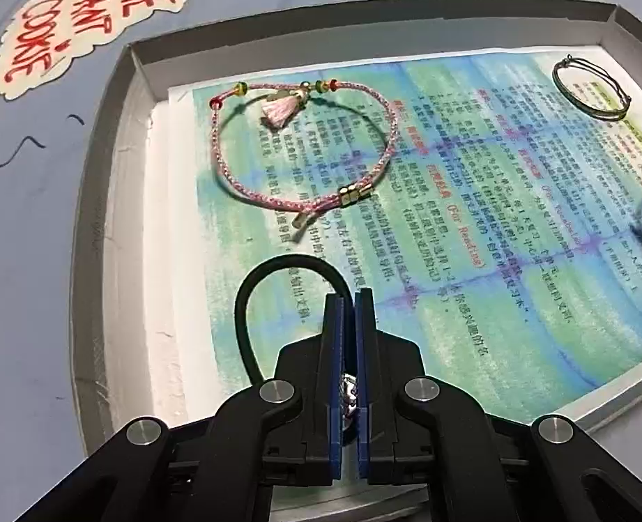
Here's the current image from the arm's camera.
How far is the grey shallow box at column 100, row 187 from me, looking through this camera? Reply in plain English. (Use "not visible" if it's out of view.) I'd say 13.2 centimetres.
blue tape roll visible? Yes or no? No
